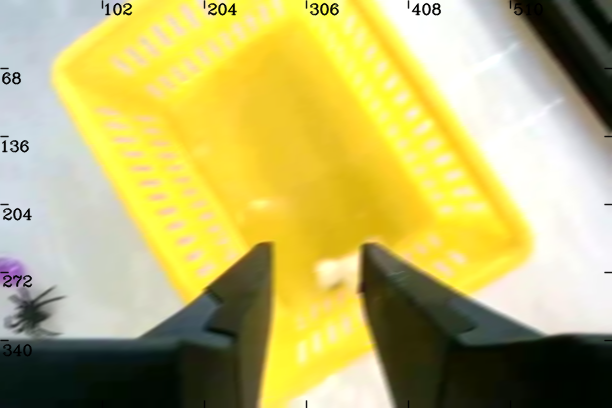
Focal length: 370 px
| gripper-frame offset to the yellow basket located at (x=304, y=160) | 0.3 centimeters to the left / 1.1 centimeters up / 8.3 centimeters forward |
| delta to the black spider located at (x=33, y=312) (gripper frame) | 15.4 centimeters to the left / 7.4 centimeters down / 7.4 centimeters forward |
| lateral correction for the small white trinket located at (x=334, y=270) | 1.1 centimeters to the right |
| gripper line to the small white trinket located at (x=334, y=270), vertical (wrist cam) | 3.5 centimeters down |
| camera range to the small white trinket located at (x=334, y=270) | 17.3 centimeters |
